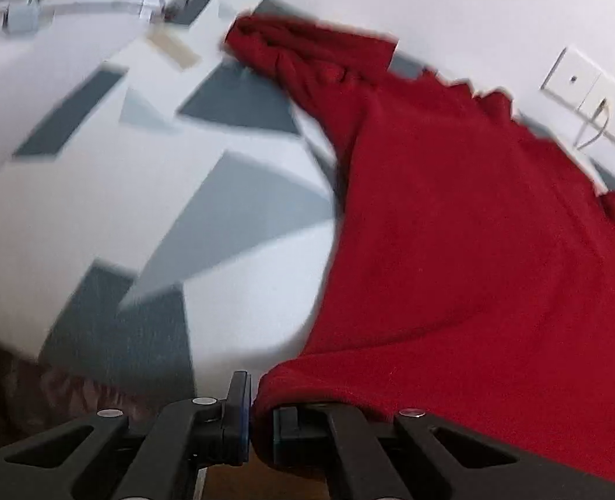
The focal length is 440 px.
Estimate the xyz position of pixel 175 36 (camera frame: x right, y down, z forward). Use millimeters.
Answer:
(-140, -240, 428)

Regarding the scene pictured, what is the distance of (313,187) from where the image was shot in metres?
0.315

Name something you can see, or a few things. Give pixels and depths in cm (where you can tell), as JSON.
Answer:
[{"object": "table", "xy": [84, 197], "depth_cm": 24.0}, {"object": "sweater", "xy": [480, 244]}]

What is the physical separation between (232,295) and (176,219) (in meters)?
0.062

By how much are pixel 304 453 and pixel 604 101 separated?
81.5cm

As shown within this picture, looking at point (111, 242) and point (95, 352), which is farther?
point (111, 242)

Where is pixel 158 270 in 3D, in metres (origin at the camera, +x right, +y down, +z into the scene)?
(-0.081, 0.011, 0.229)

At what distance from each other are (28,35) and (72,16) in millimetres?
70

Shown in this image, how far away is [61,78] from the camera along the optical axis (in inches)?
11.47

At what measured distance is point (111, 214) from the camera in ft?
0.789

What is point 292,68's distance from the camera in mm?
404

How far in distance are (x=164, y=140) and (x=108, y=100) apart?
63mm

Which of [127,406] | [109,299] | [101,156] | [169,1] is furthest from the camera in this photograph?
[169,1]

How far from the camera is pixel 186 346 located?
0.206 metres

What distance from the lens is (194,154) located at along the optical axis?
0.987 feet

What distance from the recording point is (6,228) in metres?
0.207

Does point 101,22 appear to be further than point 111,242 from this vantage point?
Yes

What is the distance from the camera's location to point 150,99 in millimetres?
326
